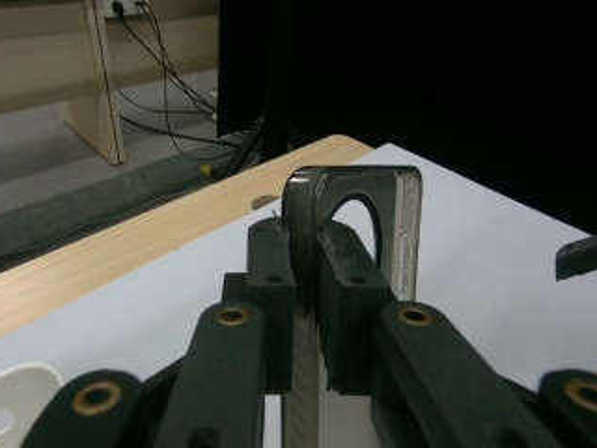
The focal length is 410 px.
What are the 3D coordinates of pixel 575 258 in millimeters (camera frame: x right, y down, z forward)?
(165, 21, 256)

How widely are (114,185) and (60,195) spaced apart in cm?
20.4

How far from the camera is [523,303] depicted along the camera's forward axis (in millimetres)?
414

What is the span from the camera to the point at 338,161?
2.070 ft

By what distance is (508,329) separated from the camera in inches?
15.26

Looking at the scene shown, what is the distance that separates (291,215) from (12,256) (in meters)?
1.474

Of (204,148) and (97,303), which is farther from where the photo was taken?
(204,148)

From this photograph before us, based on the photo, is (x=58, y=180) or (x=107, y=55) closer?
(x=107, y=55)

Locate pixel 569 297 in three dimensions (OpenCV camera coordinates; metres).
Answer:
(0.270, 0.074, 0.426)

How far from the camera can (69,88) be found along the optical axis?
4.578 ft

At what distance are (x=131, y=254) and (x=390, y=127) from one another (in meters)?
0.990

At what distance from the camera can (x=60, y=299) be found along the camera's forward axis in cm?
37.2

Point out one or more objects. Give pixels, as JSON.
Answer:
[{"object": "case", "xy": [355, 224]}]

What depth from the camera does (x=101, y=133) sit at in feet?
5.371

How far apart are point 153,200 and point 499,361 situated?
140.5cm

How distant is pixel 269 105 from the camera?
1.479 m

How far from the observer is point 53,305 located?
1.201 ft
